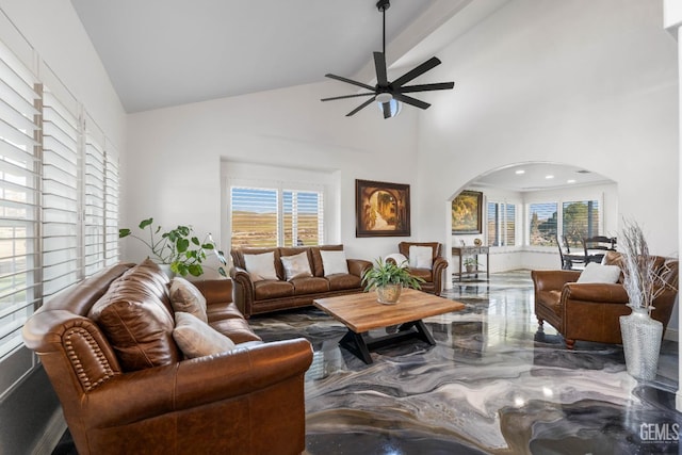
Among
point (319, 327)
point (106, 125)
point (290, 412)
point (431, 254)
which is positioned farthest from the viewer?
point (431, 254)

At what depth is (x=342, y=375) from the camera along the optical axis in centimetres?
244

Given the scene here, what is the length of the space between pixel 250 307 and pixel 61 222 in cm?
241

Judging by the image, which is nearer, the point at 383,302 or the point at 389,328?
the point at 383,302

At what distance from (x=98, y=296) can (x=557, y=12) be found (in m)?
5.98

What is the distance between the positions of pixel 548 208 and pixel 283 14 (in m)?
8.01

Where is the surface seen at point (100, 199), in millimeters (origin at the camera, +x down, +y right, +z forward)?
(-239, -2077, 2574)

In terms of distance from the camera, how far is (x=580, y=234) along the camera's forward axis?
7.29 meters

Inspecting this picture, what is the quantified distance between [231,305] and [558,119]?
4.85m

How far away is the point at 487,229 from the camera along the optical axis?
7.62 metres

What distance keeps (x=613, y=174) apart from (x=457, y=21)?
308 centimetres

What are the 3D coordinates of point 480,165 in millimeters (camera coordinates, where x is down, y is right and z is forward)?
(-1066, 2398, 5137)

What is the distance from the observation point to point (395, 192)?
19.7 feet

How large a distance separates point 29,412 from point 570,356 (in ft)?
12.7

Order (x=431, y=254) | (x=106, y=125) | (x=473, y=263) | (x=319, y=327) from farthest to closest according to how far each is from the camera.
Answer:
(x=473, y=263) → (x=431, y=254) → (x=319, y=327) → (x=106, y=125)

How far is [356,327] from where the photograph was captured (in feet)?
7.66

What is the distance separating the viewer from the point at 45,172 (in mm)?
1713

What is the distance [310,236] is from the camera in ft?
17.7

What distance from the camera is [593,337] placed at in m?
2.80

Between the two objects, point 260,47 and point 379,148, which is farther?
point 379,148

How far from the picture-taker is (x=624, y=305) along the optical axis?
2725 mm

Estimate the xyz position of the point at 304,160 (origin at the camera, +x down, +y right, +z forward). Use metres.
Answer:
(-1.15, -0.63, 5.08)

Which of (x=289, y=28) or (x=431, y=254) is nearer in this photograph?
(x=289, y=28)
